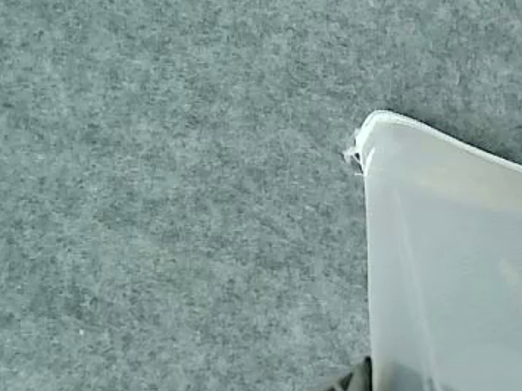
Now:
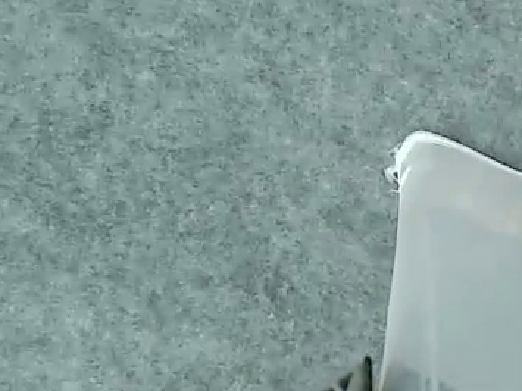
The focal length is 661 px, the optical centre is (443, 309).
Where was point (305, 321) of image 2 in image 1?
[117, 328]
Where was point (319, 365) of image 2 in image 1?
[146, 365]
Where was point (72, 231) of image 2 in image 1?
out of view
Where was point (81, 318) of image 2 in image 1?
out of view
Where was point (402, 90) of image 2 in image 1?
[137, 70]
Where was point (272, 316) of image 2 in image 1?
[83, 334]
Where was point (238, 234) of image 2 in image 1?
[21, 265]
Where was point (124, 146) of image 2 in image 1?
out of view
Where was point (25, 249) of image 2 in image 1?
out of view
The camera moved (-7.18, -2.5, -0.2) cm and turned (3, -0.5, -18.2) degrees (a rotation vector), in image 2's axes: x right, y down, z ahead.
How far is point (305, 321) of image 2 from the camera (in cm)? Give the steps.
In image 1: (117, 328)
Lens distortion: small
With the camera's turn undone = (117, 328) rotated by (-3, 0.5, 18.2) degrees = (129, 261)
Shift in x = 129 - 305 = -176 px
Pixels from centre = 129 - 443 = -314 px
Depth = (focal length * move right - pixels from centre * move ahead) / shift = (661 * (-7.18) - (-314) * (-0.2)) / (-176) = (-4745.98 - 62.8) / (-176) = -4808.78 / (-176) = 27.3 cm
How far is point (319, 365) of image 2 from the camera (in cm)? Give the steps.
In image 1: (146, 365)
Lens distortion: small
With the camera's turn undone = (146, 365) rotated by (-3, 0.5, 18.2) degrees = (144, 304)
Shift in x = 144 - 319 = -175 px
Pixels from centre = 144 - 443 = -299 px
Depth = (focal length * move right - pixels from centre * move ahead) / shift = (661 * (-7.18) - (-299) * (-0.2)) / (-175) = (-4745.98 - 59.8) / (-175) = -4805.78 / (-175) = 27.5 cm
